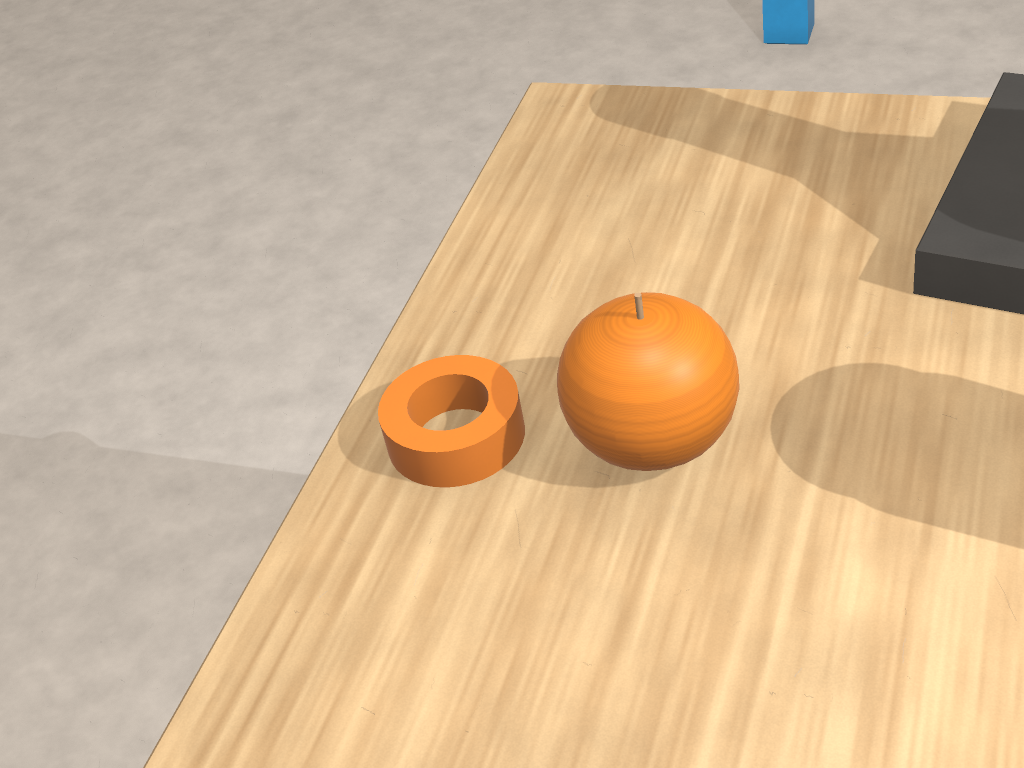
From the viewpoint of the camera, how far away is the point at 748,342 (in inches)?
22.56

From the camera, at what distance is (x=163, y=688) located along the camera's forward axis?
1.562 metres

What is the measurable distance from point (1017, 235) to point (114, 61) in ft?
8.008

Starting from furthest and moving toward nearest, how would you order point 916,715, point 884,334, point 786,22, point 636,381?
point 786,22, point 884,334, point 636,381, point 916,715

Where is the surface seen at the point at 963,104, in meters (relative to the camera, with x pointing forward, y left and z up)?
(0.678, -0.217, 0.135)

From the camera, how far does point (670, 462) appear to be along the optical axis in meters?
0.503

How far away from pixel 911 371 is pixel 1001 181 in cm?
10.3

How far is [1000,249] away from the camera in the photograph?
1.825 ft

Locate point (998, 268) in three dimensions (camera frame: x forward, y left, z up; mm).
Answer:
(552, -191, 45)

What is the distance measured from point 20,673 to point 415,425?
1.234 meters

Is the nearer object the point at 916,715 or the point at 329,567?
the point at 916,715

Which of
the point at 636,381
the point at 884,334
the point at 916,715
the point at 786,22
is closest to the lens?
the point at 916,715

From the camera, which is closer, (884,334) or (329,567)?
(329,567)

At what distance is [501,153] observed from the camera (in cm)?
70.6

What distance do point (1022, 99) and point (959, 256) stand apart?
11.9cm

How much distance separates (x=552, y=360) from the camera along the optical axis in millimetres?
583

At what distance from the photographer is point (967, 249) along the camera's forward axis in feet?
1.834

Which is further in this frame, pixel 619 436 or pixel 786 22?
pixel 786 22

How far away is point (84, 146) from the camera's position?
2.497 m

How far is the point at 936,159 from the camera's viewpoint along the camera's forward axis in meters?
0.648

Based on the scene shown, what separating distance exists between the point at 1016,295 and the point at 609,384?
0.181 m

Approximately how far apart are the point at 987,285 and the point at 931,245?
0.027 meters

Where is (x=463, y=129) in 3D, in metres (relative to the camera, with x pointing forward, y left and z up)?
(2.351, 0.081, 0.425)
